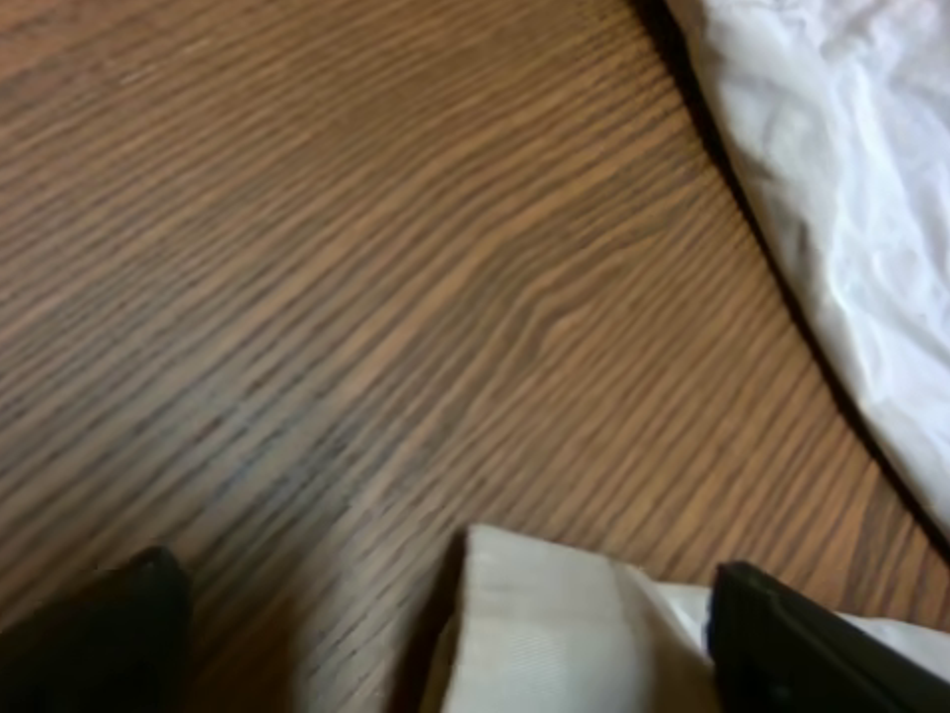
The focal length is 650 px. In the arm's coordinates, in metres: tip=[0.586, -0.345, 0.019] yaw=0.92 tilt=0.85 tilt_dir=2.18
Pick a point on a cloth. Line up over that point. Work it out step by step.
Cloth: pixel (897, 102)
Spot straight below the gripper: (406, 584)
Offset right in the picture ≈ 0.139 m
Offset up in the picture ≈ 0.132 m
Picture right, in the arm's axes = (cos(yaw), sin(yaw)) = (cos(0.92), sin(0.92)) = (0.606, 0.796)
Picture up, in the arm's axes = (-sin(yaw), cos(yaw)) = (-0.796, 0.606)
Move = offset right × picture right + offset up × picture up = 0.139 × (0.606, 0.796) + 0.132 × (-0.796, 0.606) = (-0.021, 0.191) m
Target = tip + move = (0.586, -0.345) + (-0.021, 0.191) = (0.565, -0.154) m
Distance to move = √((-0.021)² + 0.191²) = 0.192 m
Lined up before the move (within 0.02 m)? 0.192 ≥ 0.02, so no
